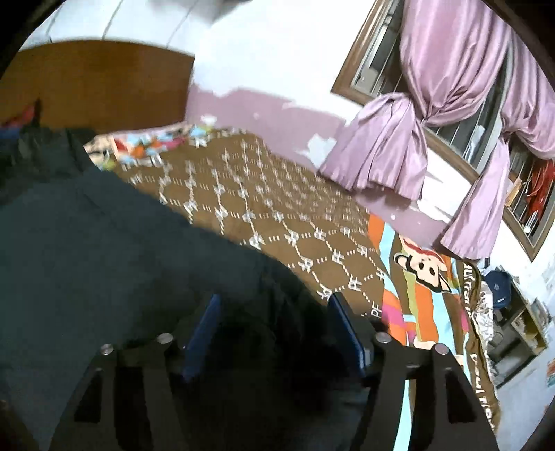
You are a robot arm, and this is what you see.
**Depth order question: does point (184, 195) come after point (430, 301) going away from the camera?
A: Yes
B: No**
B

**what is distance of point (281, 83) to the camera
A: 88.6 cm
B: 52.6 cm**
A

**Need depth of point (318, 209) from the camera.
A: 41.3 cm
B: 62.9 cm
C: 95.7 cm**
B

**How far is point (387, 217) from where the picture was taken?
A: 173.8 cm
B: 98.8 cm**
B

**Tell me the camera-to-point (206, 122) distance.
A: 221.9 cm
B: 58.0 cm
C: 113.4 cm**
C

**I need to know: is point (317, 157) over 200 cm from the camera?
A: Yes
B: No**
B

